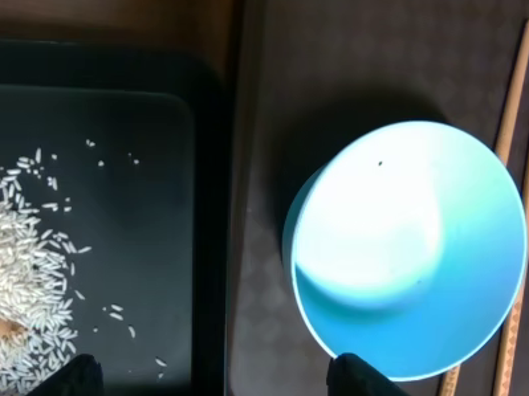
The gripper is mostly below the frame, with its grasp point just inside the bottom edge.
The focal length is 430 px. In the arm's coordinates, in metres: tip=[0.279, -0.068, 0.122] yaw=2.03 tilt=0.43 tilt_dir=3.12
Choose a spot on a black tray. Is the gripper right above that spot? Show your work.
Black tray: at (57, 96)
Going straight down, the gripper lands at: (159, 271)
Gap right in the image ≈ -0.047 m
Gap up in the image ≈ 0.086 m
Image right, in the arm's axes = (cos(yaw), sin(yaw)) = (cos(2.03), sin(2.03)) = (-0.443, 0.896)
Image up, in the arm's axes = (-sin(yaw), cos(yaw)) = (-0.896, -0.443)
Move = gap right × image right + gap up × image up = -0.047 × (-0.443, 0.896) + 0.086 × (-0.896, -0.443) = (-0.056, -0.080) m
New position = tip + move = (0.279, -0.068) + (-0.056, -0.080) = (0.223, -0.148) m
Distance to move = √((-0.056)² + (-0.080)²) = 0.098 m
Lined up (within 0.02 m)? 0.098 ≥ 0.02, so no
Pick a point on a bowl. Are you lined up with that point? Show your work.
Bowl: at (405, 237)
Going straight down, the gripper lands at: (159, 271)
Gap right in the image ≈ 0.138 m
Gap up in the image ≈ 0.015 m
Image right, in the arm's axes = (cos(yaw), sin(yaw)) = (cos(2.03), sin(2.03)) = (-0.443, 0.896)
Image up, in the arm's axes = (-sin(yaw), cos(yaw)) = (-0.896, -0.443)
Move = gap right × image right + gap up × image up = 0.138 × (-0.443, 0.896) + 0.015 × (-0.896, -0.443) = (-0.075, 0.117) m
New position = tip + move = (0.279, -0.068) + (-0.075, 0.117) = (0.204, 0.049) m
Distance to move = √((-0.075)² + 0.117²) = 0.139 m
Lined up (within 0.02 m)? 0.139 ≥ 0.02, so no
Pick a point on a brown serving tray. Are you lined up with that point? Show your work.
Brown serving tray: at (370, 56)
Going straight down, the gripper lands at: (159, 271)
Gap right in the image ≈ 0.114 m
Gap up in the image ≈ 0.115 m
Image right, in the arm's axes = (cos(yaw), sin(yaw)) = (cos(2.03), sin(2.03)) = (-0.443, 0.896)
Image up, in the arm's axes = (-sin(yaw), cos(yaw)) = (-0.896, -0.443)
Move = gap right × image right + gap up × image up = 0.114 × (-0.443, 0.896) + 0.115 × (-0.896, -0.443) = (-0.154, 0.051) m
New position = tip + move = (0.279, -0.068) + (-0.154, 0.051) = (0.125, -0.017) m
Distance to move = √((-0.154)² + 0.051²) = 0.162 m
Lined up (within 0.02 m)? 0.162 ≥ 0.02, so no
